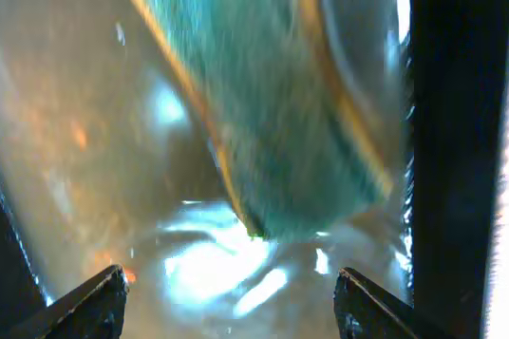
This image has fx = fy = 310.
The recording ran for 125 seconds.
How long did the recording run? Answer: The recording ran for 125 seconds.
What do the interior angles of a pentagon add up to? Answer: 540 degrees
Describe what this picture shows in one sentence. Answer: A blurry close-up shows a green, flat-ended object with yellowish-orange edges over a shiny brownish surface, with dark gripper tips at the bottom.
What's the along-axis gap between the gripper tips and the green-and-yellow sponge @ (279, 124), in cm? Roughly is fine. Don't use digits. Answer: four centimetres
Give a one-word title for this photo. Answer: Reflections
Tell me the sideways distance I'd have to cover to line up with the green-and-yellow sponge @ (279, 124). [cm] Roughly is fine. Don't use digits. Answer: right two centimetres
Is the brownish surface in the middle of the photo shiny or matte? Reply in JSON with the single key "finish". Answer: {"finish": "shiny"}
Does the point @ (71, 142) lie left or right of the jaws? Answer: left
